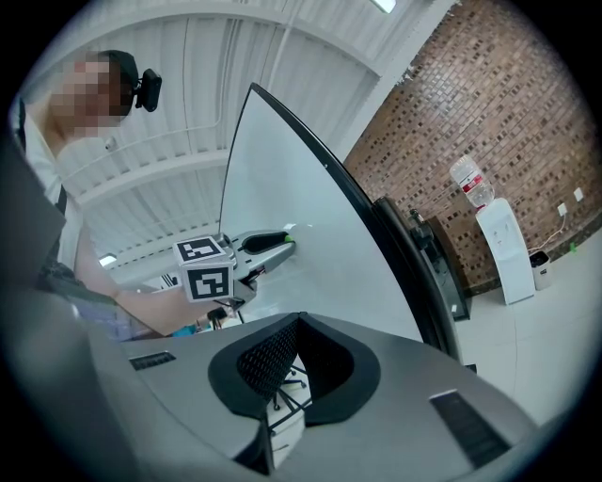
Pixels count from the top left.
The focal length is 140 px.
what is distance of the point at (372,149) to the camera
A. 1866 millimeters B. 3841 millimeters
A.
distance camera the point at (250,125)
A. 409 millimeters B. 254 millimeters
A.
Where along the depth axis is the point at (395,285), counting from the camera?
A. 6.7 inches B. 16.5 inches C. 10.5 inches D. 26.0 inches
A.
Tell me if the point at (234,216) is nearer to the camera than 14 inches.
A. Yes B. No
B.
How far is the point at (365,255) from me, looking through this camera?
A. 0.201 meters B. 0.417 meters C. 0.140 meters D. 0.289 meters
A.
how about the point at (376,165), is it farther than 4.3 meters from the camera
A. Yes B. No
B.
